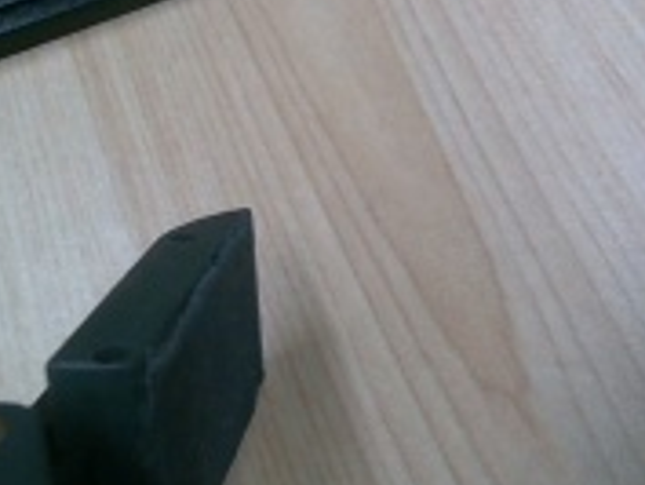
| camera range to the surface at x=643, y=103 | 120 mm. |
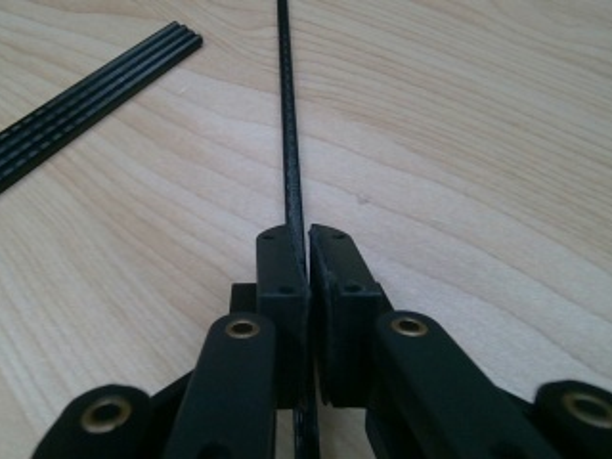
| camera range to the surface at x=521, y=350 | 107 mm. |
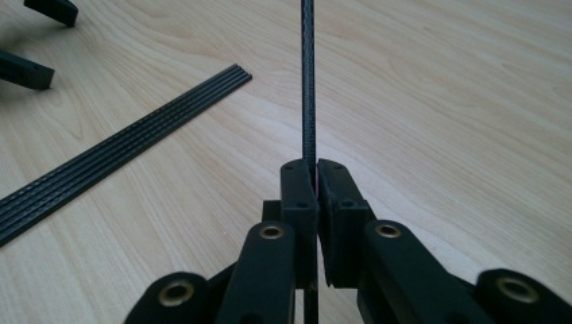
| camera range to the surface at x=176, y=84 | 246 mm. |
